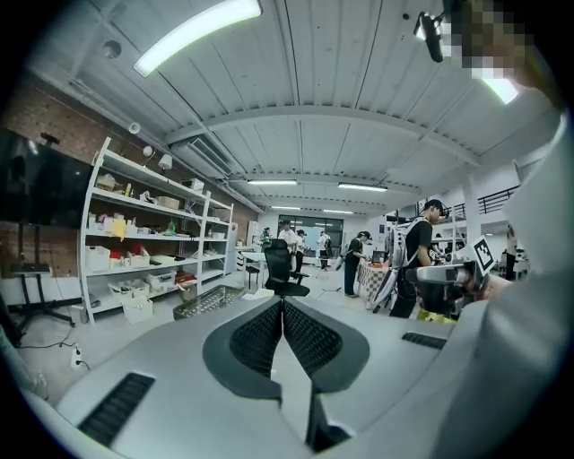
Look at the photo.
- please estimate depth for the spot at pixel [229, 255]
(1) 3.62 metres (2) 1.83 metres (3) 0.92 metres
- 1
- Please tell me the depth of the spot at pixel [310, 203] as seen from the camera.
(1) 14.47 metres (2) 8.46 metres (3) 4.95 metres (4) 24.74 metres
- 3
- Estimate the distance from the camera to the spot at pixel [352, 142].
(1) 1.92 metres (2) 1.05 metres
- 1
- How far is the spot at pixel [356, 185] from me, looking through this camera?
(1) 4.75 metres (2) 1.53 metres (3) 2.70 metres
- 3
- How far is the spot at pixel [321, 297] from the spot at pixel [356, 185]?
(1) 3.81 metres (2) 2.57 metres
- 2
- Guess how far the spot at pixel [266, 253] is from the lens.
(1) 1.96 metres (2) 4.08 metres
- 1
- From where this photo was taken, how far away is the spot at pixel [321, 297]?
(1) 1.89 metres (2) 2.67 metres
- 2
